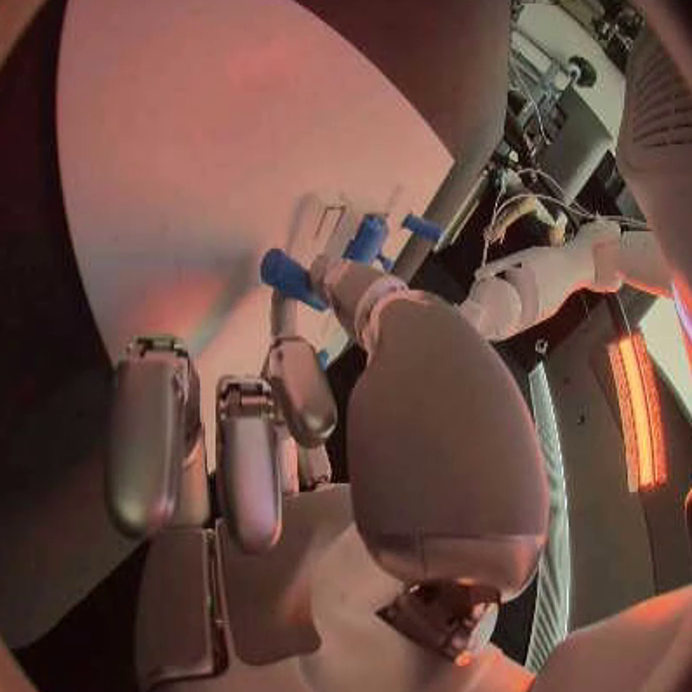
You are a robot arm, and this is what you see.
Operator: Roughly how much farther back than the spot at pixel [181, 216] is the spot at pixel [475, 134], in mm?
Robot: 215mm
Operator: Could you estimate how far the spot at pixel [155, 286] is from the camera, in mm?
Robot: 75mm
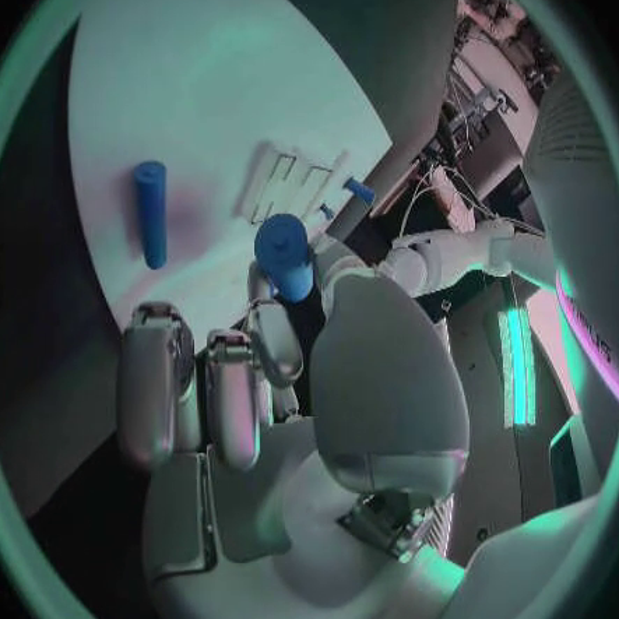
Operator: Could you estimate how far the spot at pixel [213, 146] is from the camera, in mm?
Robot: 78mm
